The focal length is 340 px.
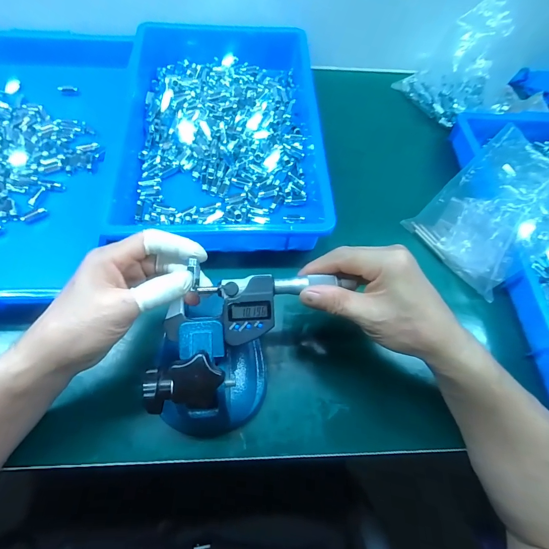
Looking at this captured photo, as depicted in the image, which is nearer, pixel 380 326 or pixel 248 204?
pixel 380 326

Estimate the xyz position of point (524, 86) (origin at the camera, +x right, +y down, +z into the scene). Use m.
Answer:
(0.419, -0.315, 0.565)

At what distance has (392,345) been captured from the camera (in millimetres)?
271

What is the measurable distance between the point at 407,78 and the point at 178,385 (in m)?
0.57

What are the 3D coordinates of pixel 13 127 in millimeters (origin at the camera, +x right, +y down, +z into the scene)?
(-349, -196, 450)

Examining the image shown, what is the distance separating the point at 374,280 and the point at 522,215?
0.22m

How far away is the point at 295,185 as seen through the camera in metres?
0.44

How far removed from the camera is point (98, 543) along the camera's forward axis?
16.85 inches

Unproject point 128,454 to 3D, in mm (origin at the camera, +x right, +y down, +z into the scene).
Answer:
(-134, 165, 308)

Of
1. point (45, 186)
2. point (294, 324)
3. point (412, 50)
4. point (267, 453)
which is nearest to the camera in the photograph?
point (267, 453)

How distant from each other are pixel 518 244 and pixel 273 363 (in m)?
0.30

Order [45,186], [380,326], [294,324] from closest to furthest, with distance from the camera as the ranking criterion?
[380,326] → [294,324] → [45,186]

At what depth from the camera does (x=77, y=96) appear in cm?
48.7

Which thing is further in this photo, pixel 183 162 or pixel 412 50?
pixel 412 50

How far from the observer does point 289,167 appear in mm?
451

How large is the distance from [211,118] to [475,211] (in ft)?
1.15

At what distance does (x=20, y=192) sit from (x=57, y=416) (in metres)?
0.27

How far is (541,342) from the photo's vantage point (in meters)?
0.35

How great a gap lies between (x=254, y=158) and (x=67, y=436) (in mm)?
366

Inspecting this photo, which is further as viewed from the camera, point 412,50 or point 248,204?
point 412,50

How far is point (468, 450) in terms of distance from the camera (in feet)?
1.02

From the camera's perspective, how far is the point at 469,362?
0.26m

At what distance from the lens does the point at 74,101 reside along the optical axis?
0.48 metres
